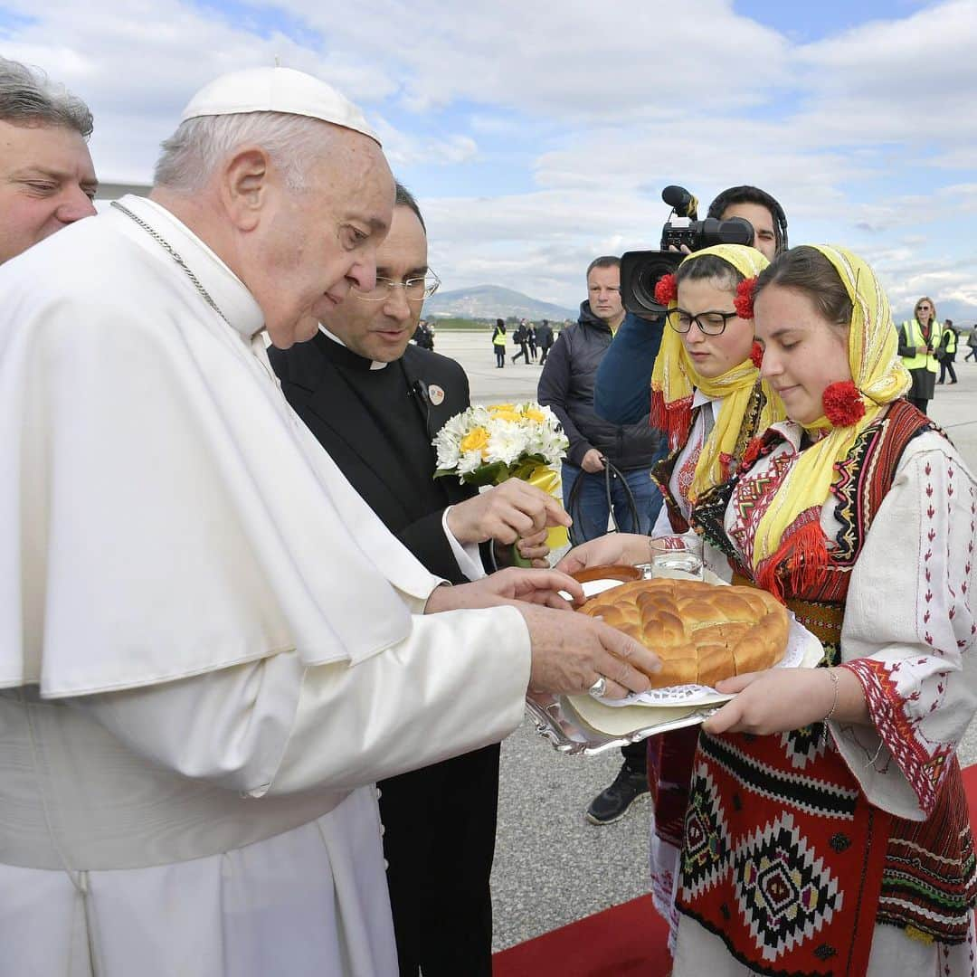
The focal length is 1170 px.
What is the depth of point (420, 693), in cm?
118.4
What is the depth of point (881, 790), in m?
1.497
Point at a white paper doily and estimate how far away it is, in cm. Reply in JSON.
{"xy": [706, 695], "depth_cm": 138.0}
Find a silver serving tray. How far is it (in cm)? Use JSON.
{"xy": [606, 737], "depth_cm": 134.2}
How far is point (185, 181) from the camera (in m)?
1.261
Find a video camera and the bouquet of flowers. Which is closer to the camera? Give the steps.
Video camera: pixel (668, 260), depth ≈ 213.9 cm
Bouquet of flowers: pixel (505, 450), depth ≈ 175.0 cm
Depths: 175.0 < 213.9
Closer to the camera: bouquet of flowers
